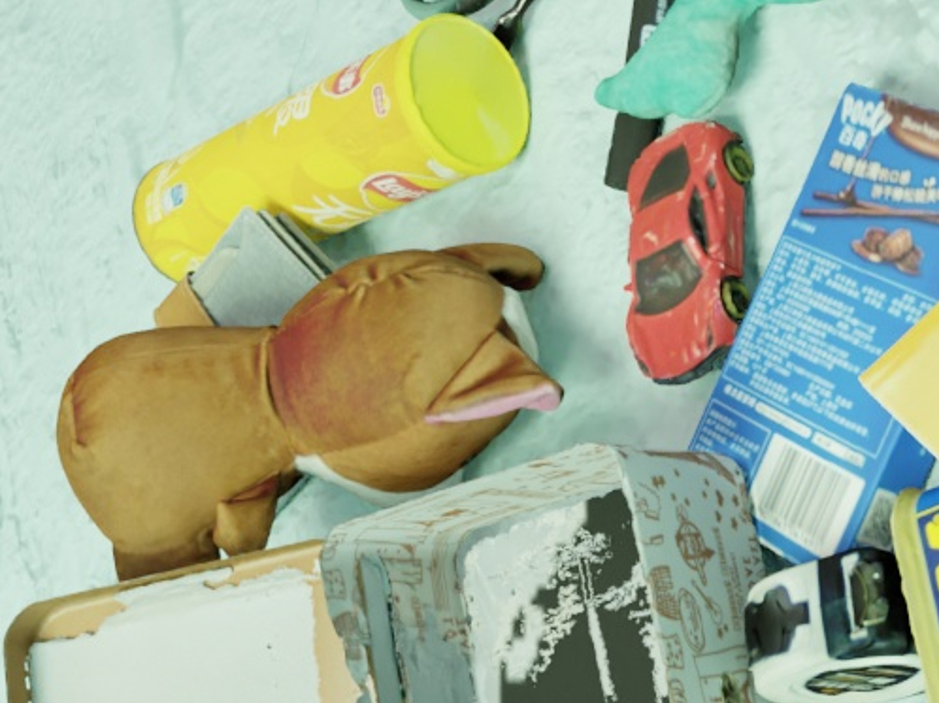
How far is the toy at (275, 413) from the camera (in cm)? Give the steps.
Edges: (57, 433), (543, 276)
True span across the line of sight ~ 20.4 cm
Apparent span = sqrt((543 - 57)**2 + (433 - 276)**2) = 511 px
Focal length ~ 1730 px
Distance = focal length * true span / apparent span = 1730 * 20.4 / 511 = 69.1 cm
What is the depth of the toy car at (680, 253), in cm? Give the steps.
Edges: (687, 123), (687, 384)
True span across the line of sight ~ 9.7 cm
Apparent span = 384 - 123 = 261 px
Distance = focal length * true span / apparent span = 1730 * 9.7 / 261 = 64.3 cm
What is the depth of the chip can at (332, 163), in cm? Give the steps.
Edges: (142, 250), (517, 63)
True span across the line of sight ~ 19.5 cm
Apparent span = sqrt((517 - 142)**2 + (250 - 63)**2) = 419 px
Distance = focal length * true span / apparent span = 1730 * 19.5 / 419 = 80.5 cm
